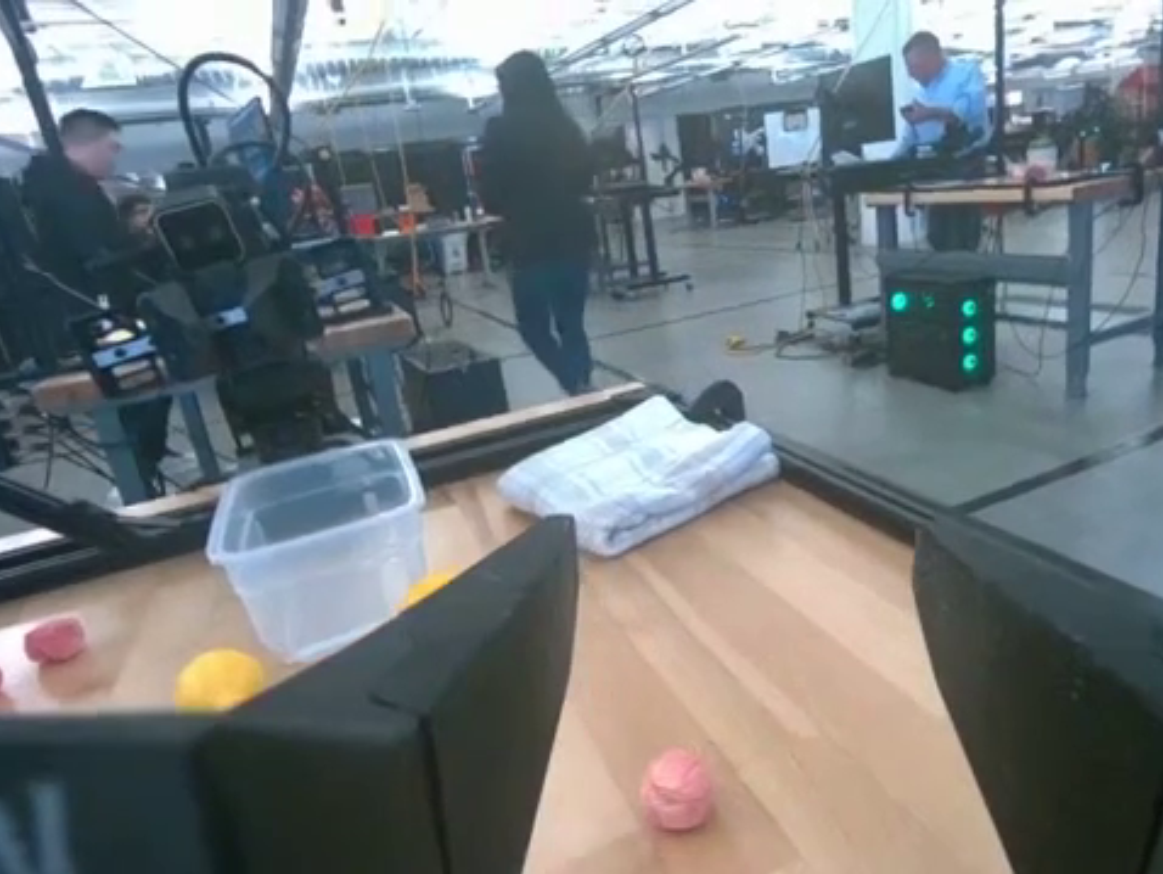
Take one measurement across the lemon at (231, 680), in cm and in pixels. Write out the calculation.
Real size: about 4.1 cm
Endpoints: (178, 680), (263, 680)
Size in pixels = 263 - 178 = 85 px
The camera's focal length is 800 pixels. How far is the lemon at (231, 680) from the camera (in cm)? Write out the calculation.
Depth = focal length * real size / size in pixels = 800 * 4.1 / 85 = 38.6 cm
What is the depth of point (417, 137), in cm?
403.5
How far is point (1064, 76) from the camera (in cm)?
405.1
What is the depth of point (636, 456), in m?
0.615
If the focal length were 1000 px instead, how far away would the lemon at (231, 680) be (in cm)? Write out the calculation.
Depth = focal length * real size / size in pixels = 1000 * 4.1 / 85 = 48.2 cm
